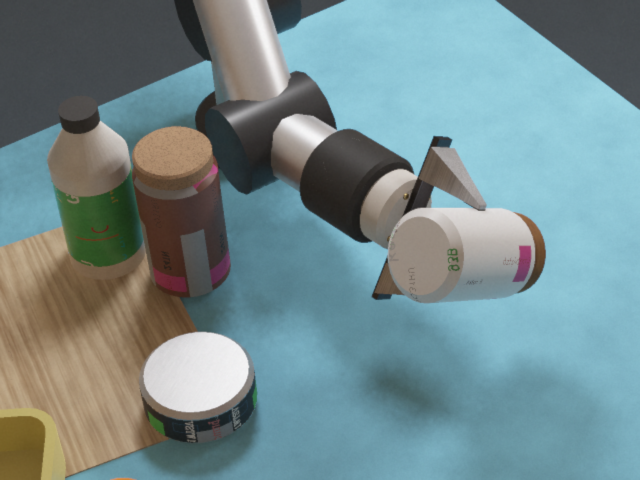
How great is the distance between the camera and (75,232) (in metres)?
1.23

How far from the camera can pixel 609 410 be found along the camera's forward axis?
1141 mm

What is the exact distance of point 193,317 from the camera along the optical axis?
123.1 centimetres

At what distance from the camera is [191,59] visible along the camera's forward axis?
260.7 cm

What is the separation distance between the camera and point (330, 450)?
1.13m

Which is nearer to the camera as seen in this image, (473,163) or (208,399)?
(208,399)

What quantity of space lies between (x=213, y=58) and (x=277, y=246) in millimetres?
168

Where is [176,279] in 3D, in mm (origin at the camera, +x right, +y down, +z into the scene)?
(-113, 31, 1224)

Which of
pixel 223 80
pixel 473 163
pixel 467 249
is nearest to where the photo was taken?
pixel 467 249

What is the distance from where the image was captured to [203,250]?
1207mm

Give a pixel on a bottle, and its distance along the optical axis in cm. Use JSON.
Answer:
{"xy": [95, 193], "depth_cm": 120.0}

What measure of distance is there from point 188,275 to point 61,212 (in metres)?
0.11

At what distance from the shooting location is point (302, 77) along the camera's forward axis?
4.007ft

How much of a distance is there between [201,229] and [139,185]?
0.06 metres

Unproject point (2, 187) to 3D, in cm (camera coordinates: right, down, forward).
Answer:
(-27.6, -4.6, 135.6)

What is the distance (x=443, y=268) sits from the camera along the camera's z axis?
41.40 inches

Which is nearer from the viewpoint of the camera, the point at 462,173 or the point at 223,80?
the point at 462,173

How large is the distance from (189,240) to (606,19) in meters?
1.59
